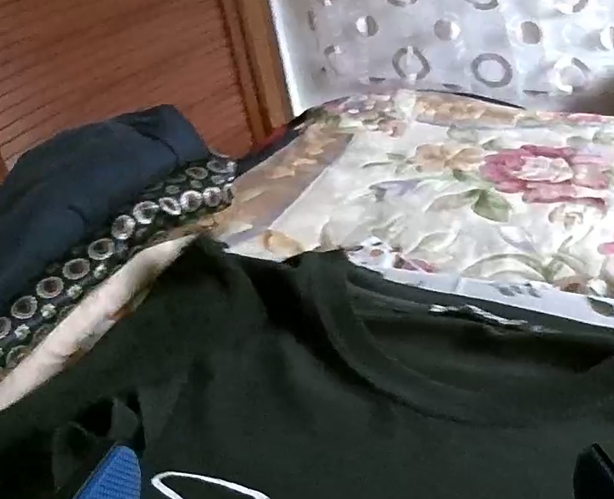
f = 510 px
(1) The black T-shirt located at (445, 481) vs the point at (413, 355), which is nearer the lens?
[A] the black T-shirt located at (445, 481)
[B] the point at (413, 355)
Solution: A
(2) distance from camera to the point at (440, 154)?
[A] 169 centimetres
[B] 279 centimetres
[C] 461 centimetres
[D] 103 centimetres
Solution: D
(3) Please report the distance between the lens and the point at (191, 343).
[A] 61 centimetres
[B] 29 centimetres
[C] 268 centimetres
[D] 128 centimetres
Solution: B
(4) What's the camera's distance to the point at (428, 31)?
[A] 103 centimetres
[B] 182 centimetres
[C] 323 centimetres
Solution: B
(5) dist the black T-shirt located at (445, 481) to the point at (150, 467)?
[A] 27 centimetres
[B] 94 centimetres
[C] 50 centimetres
[D] 14 centimetres
Solution: D
(6) If I'm looking through this camera, how far away is the point at (150, 467)?
[A] 23 centimetres
[B] 44 centimetres
[C] 12 centimetres
Solution: A
